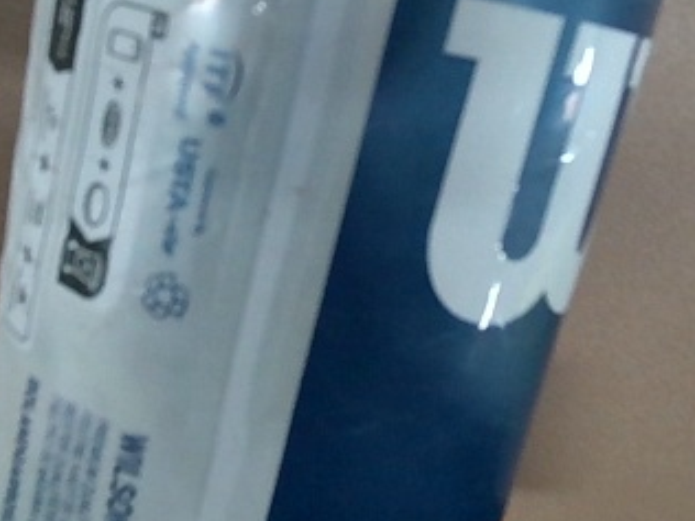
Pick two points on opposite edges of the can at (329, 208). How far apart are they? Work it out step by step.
Physical size ≈ 6.1 cm
Endpoints: (16, 166), (583, 243)
Size in pixels = sqrt((583 - 16)^2 + (243 - 166)^2) = 572 px
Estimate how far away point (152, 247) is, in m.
0.083
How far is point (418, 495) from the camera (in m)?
0.090
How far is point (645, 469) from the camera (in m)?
0.161
